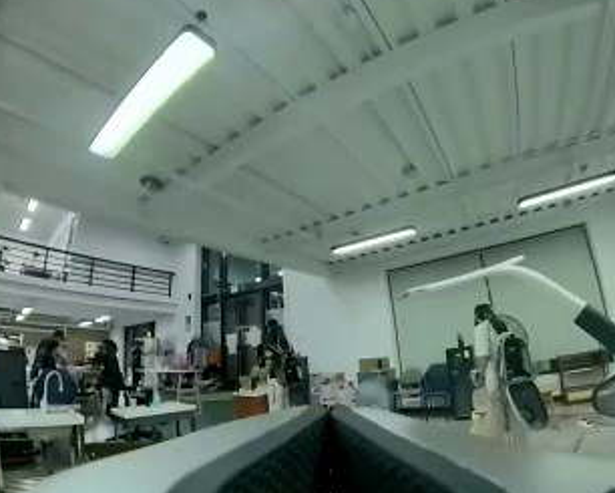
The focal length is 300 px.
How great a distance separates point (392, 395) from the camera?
4.51m

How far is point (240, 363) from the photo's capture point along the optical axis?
6.31 metres

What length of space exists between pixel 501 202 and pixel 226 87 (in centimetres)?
377.3

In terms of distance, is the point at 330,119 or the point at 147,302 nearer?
the point at 330,119

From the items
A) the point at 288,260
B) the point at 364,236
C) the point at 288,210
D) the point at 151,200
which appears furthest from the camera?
the point at 288,260

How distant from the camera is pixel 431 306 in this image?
4.80 m

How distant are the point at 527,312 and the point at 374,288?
258.2 centimetres

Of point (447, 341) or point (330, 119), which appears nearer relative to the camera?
point (330, 119)

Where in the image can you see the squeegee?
[549,284]

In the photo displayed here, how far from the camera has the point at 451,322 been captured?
15.046ft

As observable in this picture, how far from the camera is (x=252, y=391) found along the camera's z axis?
11.823ft

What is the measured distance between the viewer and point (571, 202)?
387.1cm

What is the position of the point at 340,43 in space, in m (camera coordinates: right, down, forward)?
(0.180, -1.195, 1.599)

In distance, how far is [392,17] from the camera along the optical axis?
1432 mm

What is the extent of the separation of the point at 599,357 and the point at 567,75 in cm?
400.2

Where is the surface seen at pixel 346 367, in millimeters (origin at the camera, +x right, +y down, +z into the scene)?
(687, 2164, 5160)

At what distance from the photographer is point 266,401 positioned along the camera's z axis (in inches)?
138.64

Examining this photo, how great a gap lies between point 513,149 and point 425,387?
3.68m
